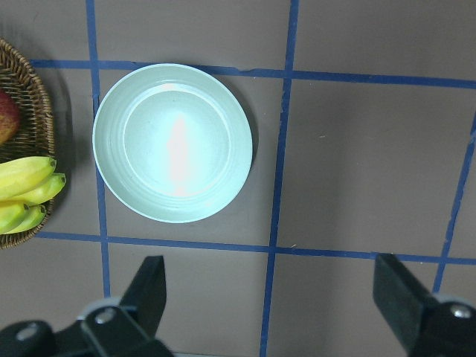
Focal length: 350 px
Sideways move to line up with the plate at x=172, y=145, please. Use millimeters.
Something like 110mm left.
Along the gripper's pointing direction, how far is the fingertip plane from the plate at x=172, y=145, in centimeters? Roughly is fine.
Roughly 30cm.
